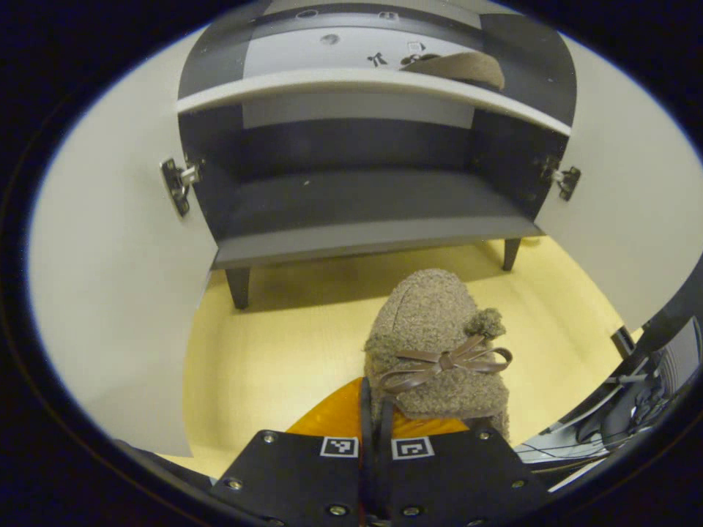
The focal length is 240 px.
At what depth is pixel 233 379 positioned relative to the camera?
20.2cm

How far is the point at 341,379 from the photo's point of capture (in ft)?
0.676

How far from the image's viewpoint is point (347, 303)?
0.904ft

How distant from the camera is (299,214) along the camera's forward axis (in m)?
0.191

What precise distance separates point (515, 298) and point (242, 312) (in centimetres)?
35.1

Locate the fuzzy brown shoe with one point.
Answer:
(439, 345)

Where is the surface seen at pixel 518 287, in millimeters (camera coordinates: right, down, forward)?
(227, 37, 259)

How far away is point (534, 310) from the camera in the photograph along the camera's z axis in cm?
22.7

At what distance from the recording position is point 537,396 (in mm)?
143

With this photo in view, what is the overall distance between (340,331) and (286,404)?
11.0cm

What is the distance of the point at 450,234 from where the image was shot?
17.5cm

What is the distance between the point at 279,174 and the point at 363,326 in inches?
8.98

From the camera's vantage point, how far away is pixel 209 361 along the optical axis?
0.216m

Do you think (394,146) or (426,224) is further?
(394,146)

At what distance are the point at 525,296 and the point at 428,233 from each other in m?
0.201

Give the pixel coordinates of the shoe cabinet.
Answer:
(370, 212)

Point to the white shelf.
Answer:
(370, 81)

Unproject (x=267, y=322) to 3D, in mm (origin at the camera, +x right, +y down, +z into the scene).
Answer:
(-101, 79, 258)

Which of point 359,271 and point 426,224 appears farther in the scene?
point 359,271
